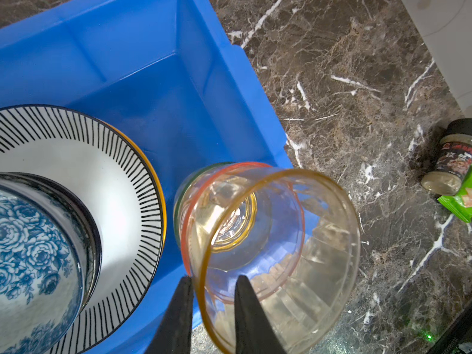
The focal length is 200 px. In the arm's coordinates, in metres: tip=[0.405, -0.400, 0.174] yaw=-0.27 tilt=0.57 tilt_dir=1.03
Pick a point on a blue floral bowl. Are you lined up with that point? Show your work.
Blue floral bowl: pixel (5, 249)
Spot straight below the gripper: (189, 229)
Error right in the image ≈ -0.145 m
Error up in the image ≈ 0.003 m
Image right, in the arm's axes = (cos(yaw), sin(yaw)) = (cos(-0.27), sin(-0.27)) = (0.964, -0.267)
Image up, in the arm's axes = (-sin(yaw), cos(yaw)) = (0.267, 0.964)
Move = error right × image right + error up × image up = -0.145 × (0.964, -0.267) + 0.003 × (0.267, 0.964) = (-0.139, 0.042) m
Goal = tip + move = (0.405, -0.400) + (-0.139, 0.042) = (0.266, -0.358) m
Distance to move = √((-0.139)² + 0.042²) = 0.145 m
Lined up (within 0.02 m)? 0.145 ≥ 0.02, so no
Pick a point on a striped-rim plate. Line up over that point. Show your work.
Striped-rim plate: pixel (114, 180)
Spot straight below the gripper: (189, 229)
Error right in the image ≈ -0.077 m
Error up in the image ≈ 0.054 m
Image right, in the arm's axes = (cos(yaw), sin(yaw)) = (cos(-0.27), sin(-0.27)) = (0.964, -0.267)
Image up, in the arm's axes = (-sin(yaw), cos(yaw)) = (0.267, 0.964)
Move = error right × image right + error up × image up = -0.077 × (0.964, -0.267) + 0.054 × (0.267, 0.964) = (-0.060, 0.073) m
Goal = tip + move = (0.405, -0.400) + (-0.060, 0.073) = (0.345, -0.327) m
Distance to move = √((-0.060)² + 0.073²) = 0.094 m
Lined up before moving (within 0.02 m)? 0.094 ≥ 0.02, so no
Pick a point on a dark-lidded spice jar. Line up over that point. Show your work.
Dark-lidded spice jar: pixel (452, 156)
Spot straight below the gripper: (189, 229)
Error right in the image ≈ 0.369 m
Error up in the image ≈ 0.088 m
Image right, in the arm's axes = (cos(yaw), sin(yaw)) = (cos(-0.27), sin(-0.27)) = (0.964, -0.267)
Image up, in the arm's axes = (-sin(yaw), cos(yaw)) = (0.267, 0.964)
Move = error right × image right + error up × image up = 0.369 × (0.964, -0.267) + 0.088 × (0.267, 0.964) = (0.379, -0.014) m
Goal = tip + move = (0.405, -0.400) + (0.379, -0.014) = (0.784, -0.414) m
Distance to move = √(0.379² + (-0.014)²) = 0.379 m
Lined up before moving (within 0.02 m)? 0.379 ≥ 0.02, so no
